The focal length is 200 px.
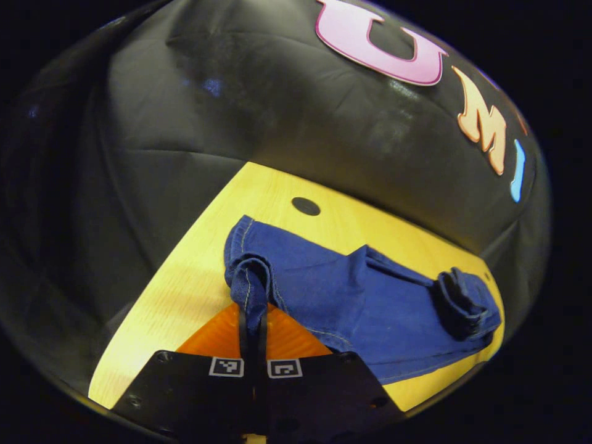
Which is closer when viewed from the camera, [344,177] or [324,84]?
[324,84]

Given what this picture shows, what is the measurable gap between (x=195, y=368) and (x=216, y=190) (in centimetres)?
44.0

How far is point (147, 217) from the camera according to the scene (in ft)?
1.32

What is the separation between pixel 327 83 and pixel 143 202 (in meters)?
0.51

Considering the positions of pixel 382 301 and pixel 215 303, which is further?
pixel 382 301

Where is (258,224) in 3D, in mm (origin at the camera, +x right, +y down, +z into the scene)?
(-46, 3, 237)

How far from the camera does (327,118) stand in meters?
0.33

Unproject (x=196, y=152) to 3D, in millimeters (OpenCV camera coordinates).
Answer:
(-207, -174, 362)

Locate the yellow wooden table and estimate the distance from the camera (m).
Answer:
(171,296), 0.125 m

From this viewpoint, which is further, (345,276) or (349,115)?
(349,115)

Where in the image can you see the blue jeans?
[349, 296]

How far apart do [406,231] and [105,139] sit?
2.420ft

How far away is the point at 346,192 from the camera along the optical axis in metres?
0.46

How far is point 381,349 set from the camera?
0.477ft

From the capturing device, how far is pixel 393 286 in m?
0.23

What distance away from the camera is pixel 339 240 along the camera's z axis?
11.47 inches

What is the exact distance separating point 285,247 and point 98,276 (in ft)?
1.69

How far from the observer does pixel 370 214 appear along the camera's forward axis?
422 mm

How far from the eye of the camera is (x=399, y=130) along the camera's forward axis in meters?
0.33
